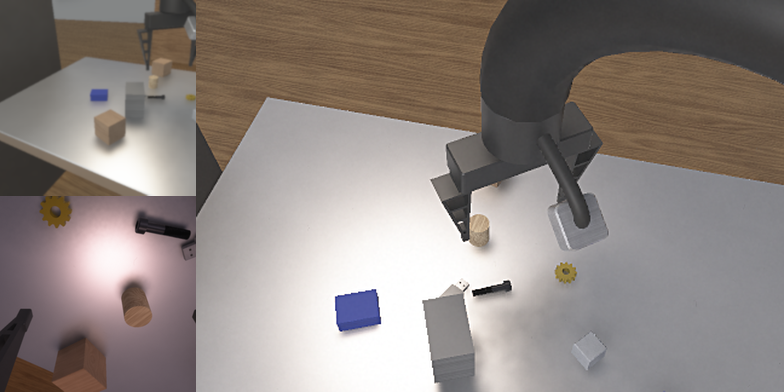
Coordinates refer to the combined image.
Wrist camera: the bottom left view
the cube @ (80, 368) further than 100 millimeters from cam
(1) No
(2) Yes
2
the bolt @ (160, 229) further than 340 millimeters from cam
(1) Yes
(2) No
2
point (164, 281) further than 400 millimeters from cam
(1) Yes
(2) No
2
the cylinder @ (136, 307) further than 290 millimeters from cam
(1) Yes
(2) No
2
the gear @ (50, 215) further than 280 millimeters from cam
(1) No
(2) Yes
1
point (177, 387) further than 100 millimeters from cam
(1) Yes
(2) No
1
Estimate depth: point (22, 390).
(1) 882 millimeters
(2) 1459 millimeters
2
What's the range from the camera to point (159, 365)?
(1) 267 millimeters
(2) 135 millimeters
1
